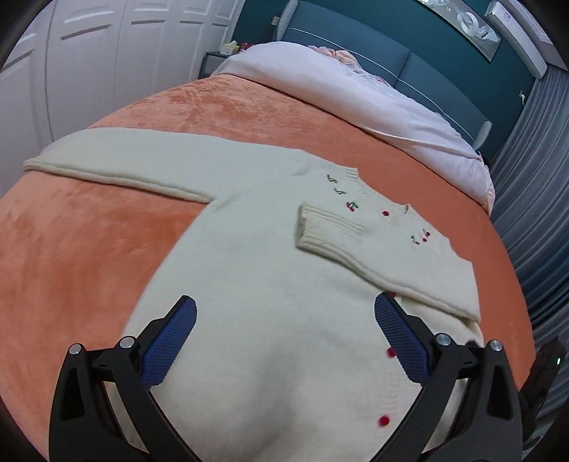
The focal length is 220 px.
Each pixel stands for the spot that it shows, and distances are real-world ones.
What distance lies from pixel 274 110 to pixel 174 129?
316mm

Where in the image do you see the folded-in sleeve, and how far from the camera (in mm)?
(384, 263), 270 mm

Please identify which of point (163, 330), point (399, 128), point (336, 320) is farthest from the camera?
point (399, 128)

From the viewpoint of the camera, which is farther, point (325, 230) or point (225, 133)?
point (225, 133)

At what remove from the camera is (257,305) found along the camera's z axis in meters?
0.18

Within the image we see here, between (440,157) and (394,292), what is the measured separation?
36.12 inches

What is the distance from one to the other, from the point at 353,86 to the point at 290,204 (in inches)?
27.70

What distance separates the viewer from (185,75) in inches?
44.67

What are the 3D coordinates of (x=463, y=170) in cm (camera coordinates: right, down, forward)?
(97.3, -33.1, 85.7)

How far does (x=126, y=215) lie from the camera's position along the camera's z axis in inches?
7.61

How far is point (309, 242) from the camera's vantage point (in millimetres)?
244

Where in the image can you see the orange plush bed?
(88, 249)

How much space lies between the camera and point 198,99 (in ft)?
1.42

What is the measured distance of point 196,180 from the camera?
0.24 meters

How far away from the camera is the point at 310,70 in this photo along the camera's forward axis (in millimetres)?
659

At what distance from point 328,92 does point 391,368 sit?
0.81m

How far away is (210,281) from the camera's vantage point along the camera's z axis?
176 mm

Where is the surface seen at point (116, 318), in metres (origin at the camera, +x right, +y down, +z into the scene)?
(-0.138, 0.072, 0.132)

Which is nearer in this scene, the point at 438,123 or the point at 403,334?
the point at 403,334
